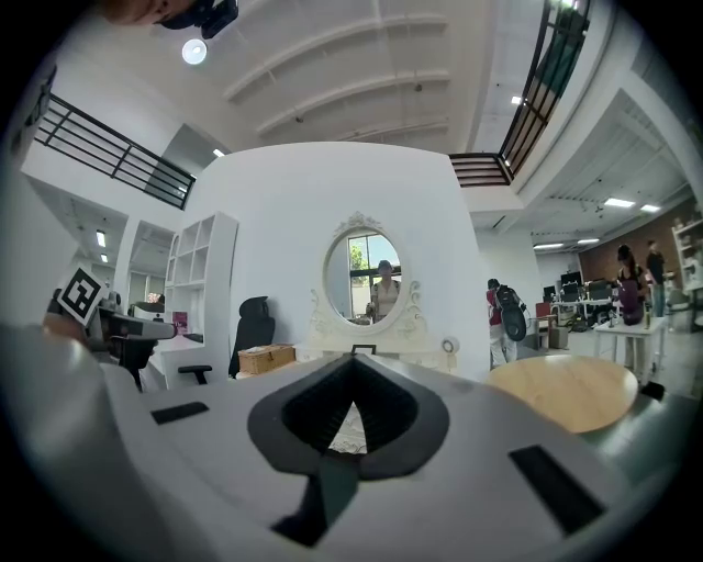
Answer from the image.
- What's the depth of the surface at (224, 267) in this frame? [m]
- Estimated at 1.309 meters.
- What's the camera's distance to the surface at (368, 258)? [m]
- Roughly 1.011 meters from the viewpoint.
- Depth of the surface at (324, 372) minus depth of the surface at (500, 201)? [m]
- My estimate is -2.078 meters.
